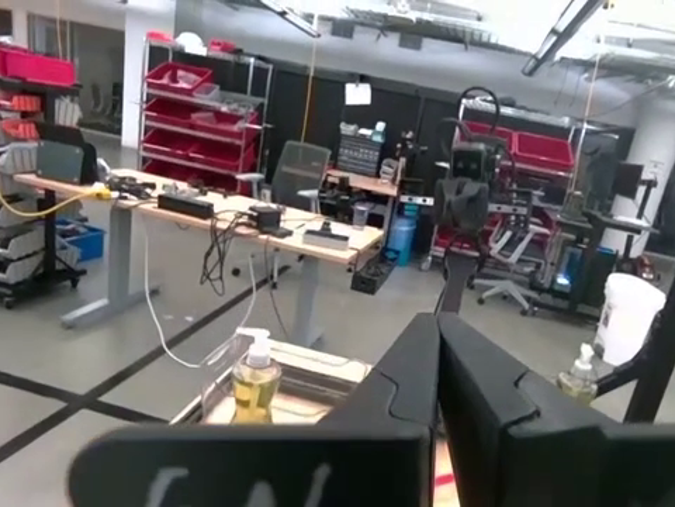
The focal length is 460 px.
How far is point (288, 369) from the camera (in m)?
0.929
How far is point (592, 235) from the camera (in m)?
4.057
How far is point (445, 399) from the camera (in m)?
0.092
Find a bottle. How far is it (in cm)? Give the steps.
Pixel: (258, 371)
Edge pixels: (232, 376), (280, 376)
Size in pixels = 280 - 232 = 48 px
Physical size ≈ 5.9 cm
Distance from the camera = focal length * physical size / size in pixels = 460 * 5.9 / 48 = 56.5 cm
